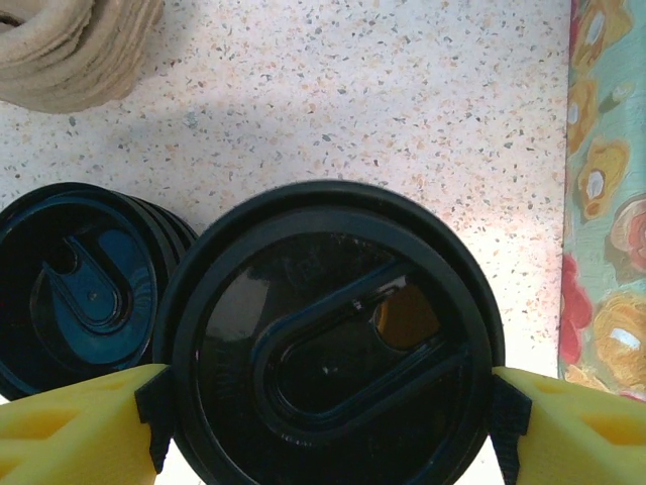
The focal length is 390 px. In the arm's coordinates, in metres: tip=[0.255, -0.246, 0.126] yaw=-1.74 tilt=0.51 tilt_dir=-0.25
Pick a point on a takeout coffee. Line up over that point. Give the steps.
Takeout coffee: at (328, 344)
Spot straight below the gripper: (328, 386)
Gap right in the image ≈ 0.000 m
Gap up in the image ≈ 0.011 m
Image right, in the arm's axes = (cos(yaw), sin(yaw)) = (cos(-1.74), sin(-1.74)) = (-0.168, -0.986)
Image up, in the arm's axes = (-sin(yaw), cos(yaw)) = (0.986, -0.168)
Move = gap right × image right + gap up × image up = 0.000 × (-0.168, -0.986) + 0.011 × (0.986, -0.168) = (0.011, -0.002) m
New position = tip + move = (0.255, -0.246) + (0.011, -0.002) = (0.266, -0.248) m
Length of the move = √(0.011² + (-0.002)²) = 0.011 m
Lined up before moving (within 0.02 m)? 0.011 < 0.02, so yes
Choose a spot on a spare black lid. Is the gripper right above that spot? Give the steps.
Spare black lid: at (87, 288)
Spot straight below the gripper: (328, 386)
Gap right in the image ≈ -0.100 m
Gap up in the image ≈ 0.016 m
Image right, in the arm's axes = (cos(yaw), sin(yaw)) = (cos(-1.74), sin(-1.74)) = (-0.168, -0.986)
Image up, in the arm's axes = (-sin(yaw), cos(yaw)) = (0.986, -0.168)
Move = gap right × image right + gap up × image up = -0.100 × (-0.168, -0.986) + 0.016 × (0.986, -0.168) = (0.033, 0.096) m
New position = tip + move = (0.255, -0.246) + (0.033, 0.096) = (0.288, -0.150) m
Length of the move = √(0.033² + 0.096²) = 0.102 m
Lined up (within 0.02 m)? 0.102 ≥ 0.02, so no
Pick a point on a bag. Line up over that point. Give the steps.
Bag: at (606, 202)
Spot straight below the gripper: (328, 386)
Gap right in the image ≈ 0.129 m
Gap up in the image ≈ 0.055 m
Image right, in the arm's axes = (cos(yaw), sin(yaw)) = (cos(-1.74), sin(-1.74)) = (-0.168, -0.986)
Image up, in the arm's axes = (-sin(yaw), cos(yaw)) = (0.986, -0.168)
Move = gap right × image right + gap up × image up = 0.129 × (-0.168, -0.986) + 0.055 × (0.986, -0.168) = (0.033, -0.136) m
New position = tip + move = (0.255, -0.246) + (0.033, -0.136) = (0.288, -0.382) m
Length of the move = √(0.033² + (-0.136)²) = 0.140 m
Lined up before moving (within 0.02 m)? 0.140 ≥ 0.02, so no
